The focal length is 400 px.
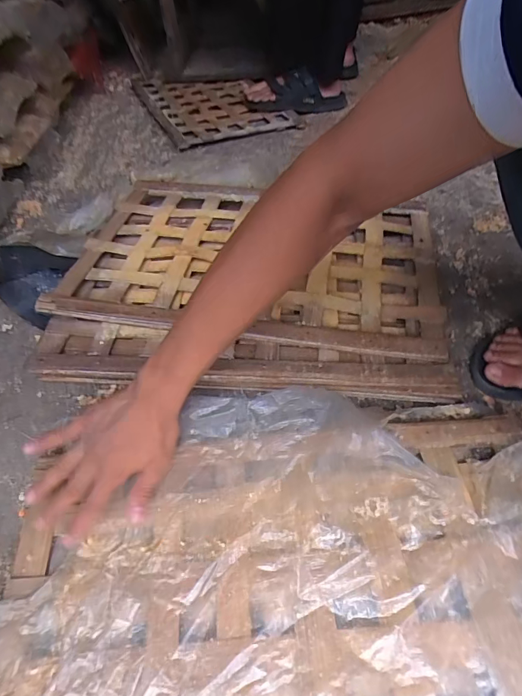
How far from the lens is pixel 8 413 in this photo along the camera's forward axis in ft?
1.676

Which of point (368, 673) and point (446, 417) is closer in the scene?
point (368, 673)

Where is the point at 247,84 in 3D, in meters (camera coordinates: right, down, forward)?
(-0.038, -0.723, 1.112)

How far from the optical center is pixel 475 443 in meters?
0.442

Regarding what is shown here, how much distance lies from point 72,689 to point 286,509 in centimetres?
22.5

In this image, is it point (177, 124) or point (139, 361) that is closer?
point (139, 361)

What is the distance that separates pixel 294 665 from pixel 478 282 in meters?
0.584

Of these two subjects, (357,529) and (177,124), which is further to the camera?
(177,124)

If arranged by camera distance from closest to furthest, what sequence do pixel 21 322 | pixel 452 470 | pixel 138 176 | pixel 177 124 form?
1. pixel 452 470
2. pixel 21 322
3. pixel 138 176
4. pixel 177 124

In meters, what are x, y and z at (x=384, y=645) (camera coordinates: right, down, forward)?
(0.103, 0.247, 0.337)

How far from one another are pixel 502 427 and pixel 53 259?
0.665m

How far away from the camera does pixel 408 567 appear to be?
371mm

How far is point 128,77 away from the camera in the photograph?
3.770 feet

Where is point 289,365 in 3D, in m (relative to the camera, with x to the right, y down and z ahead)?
(0.035, 0.022, 0.504)

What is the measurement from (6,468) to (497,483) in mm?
539

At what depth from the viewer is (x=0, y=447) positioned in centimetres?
48.3

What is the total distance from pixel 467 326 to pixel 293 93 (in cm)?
78.6

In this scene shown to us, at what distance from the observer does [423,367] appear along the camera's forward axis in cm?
50.5

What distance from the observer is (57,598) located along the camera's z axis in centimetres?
35.9

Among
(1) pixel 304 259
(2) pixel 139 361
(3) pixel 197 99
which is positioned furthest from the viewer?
(3) pixel 197 99

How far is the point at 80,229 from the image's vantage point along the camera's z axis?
2.316 feet

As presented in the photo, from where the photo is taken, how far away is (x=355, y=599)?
14.14 inches

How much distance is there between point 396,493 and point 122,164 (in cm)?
82.9
